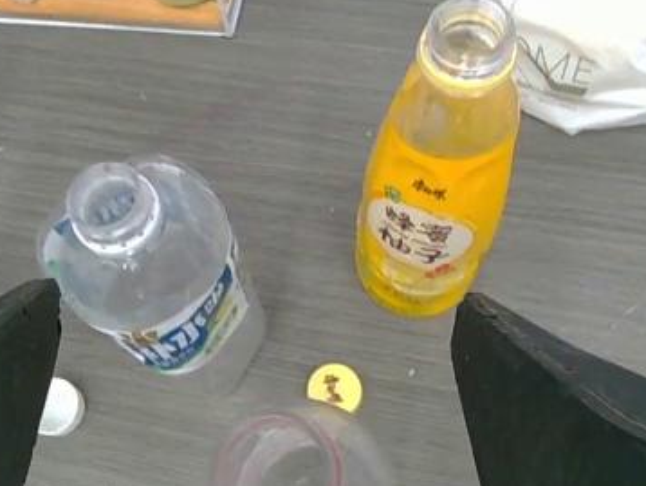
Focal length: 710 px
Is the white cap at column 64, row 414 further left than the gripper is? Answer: yes
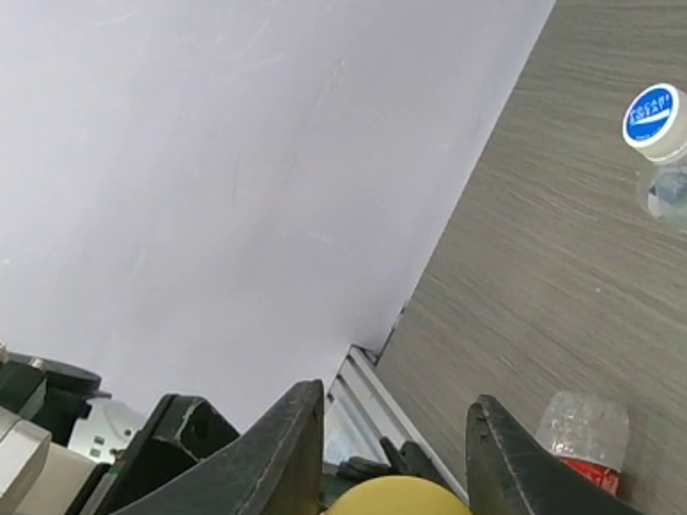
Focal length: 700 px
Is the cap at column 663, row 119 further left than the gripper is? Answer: no
